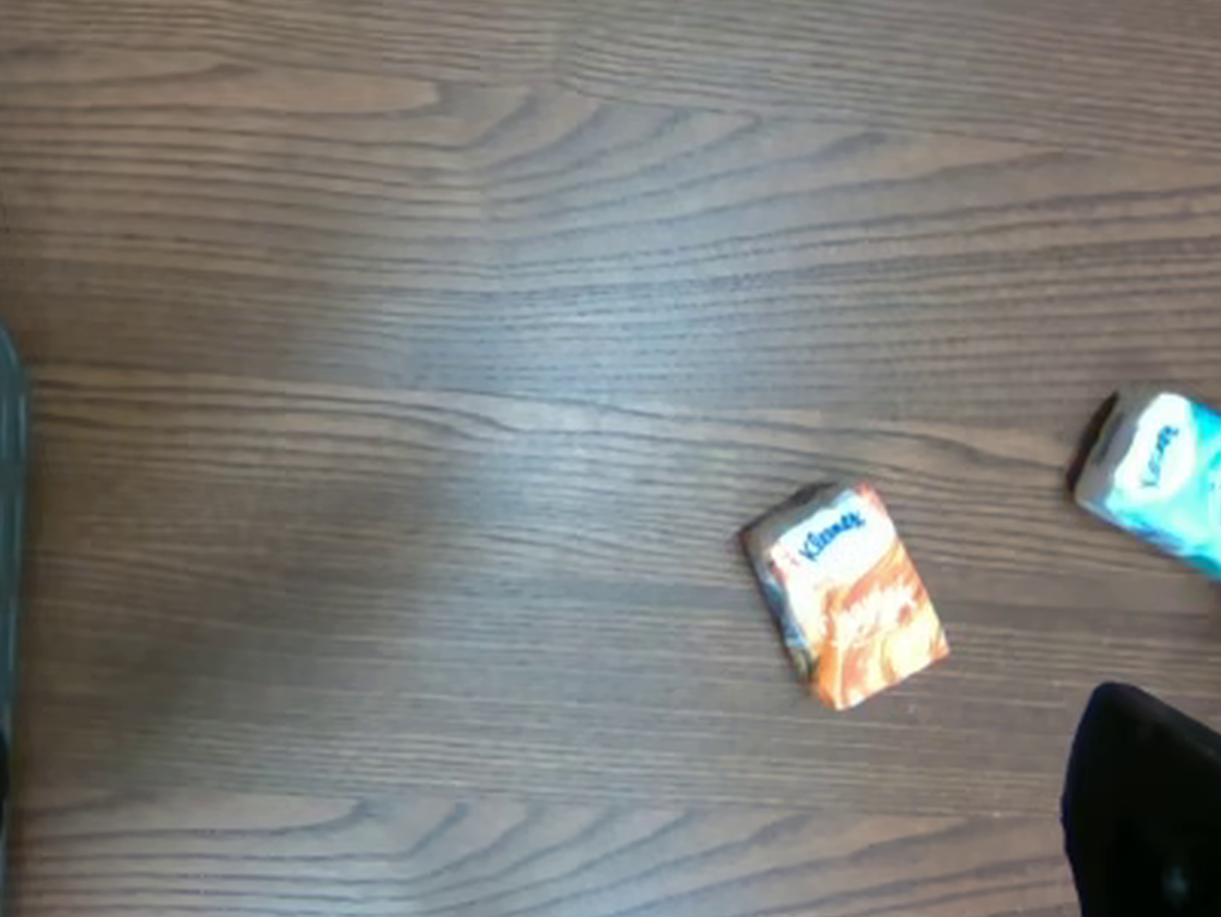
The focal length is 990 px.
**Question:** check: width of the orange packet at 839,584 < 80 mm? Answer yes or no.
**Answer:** Yes.

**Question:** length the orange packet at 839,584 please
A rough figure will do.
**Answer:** 79 mm.

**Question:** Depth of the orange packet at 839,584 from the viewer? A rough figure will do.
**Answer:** 375 mm.

